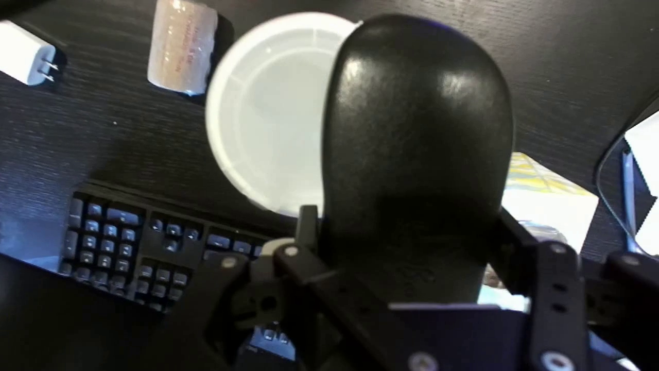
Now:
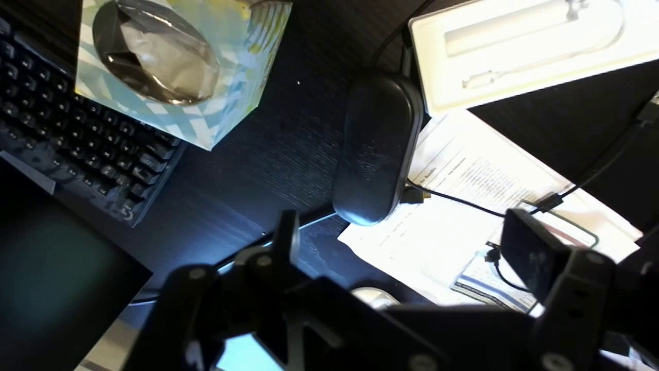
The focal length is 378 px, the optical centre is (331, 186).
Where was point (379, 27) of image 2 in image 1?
[599, 145]
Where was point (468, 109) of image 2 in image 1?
out of view
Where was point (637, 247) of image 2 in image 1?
out of view
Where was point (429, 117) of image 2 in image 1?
[658, 198]
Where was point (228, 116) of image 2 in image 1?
hidden
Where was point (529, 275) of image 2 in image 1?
on the gripper
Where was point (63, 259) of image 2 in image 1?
out of view
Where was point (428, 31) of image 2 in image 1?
[646, 134]
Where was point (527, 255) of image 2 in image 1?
on the gripper
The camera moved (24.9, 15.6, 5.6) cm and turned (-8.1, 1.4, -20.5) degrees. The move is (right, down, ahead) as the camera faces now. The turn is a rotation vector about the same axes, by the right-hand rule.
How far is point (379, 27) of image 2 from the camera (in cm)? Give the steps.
Same point in image 1: (599, 145)
Lens distortion: small
Corrected for the turn = (599, 145) rotated by (8.1, -1.4, 20.5) degrees = (594, 187)
Disparity in x = 594 - 379 = 215 px
Pixels from centre = 594 - 331 = 263 px
Depth = (focal length × move right - pixels from centre × move ahead) / disparity = (378 × 24.9 - 263 × 5.6) / 215 = (9412.2 - 1472.8) / 215 = 7939.4 / 215 = 36.9 cm
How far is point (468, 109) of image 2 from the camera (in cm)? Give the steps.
Same point in image 1: out of view, so can't triangulate
Depth ≈ 39.1 cm
